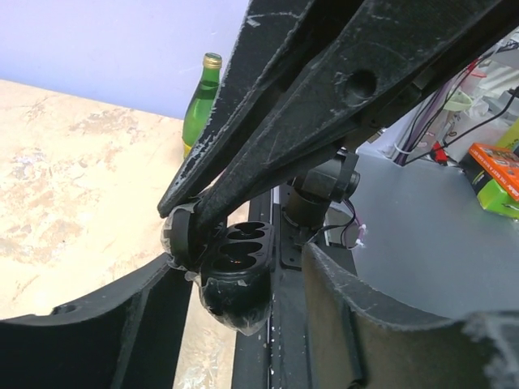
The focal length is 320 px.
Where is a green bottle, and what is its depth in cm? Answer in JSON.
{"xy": [200, 105], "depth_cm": 49.4}
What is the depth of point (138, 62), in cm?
64.1
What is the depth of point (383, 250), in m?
0.502
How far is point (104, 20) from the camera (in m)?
0.594
